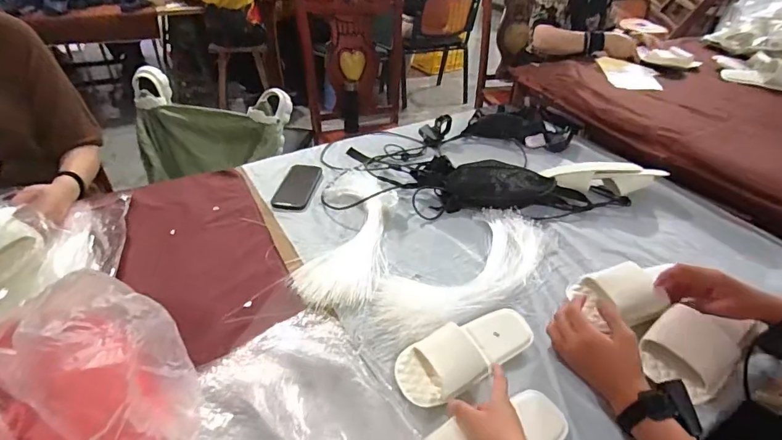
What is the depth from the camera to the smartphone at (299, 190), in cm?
100.6
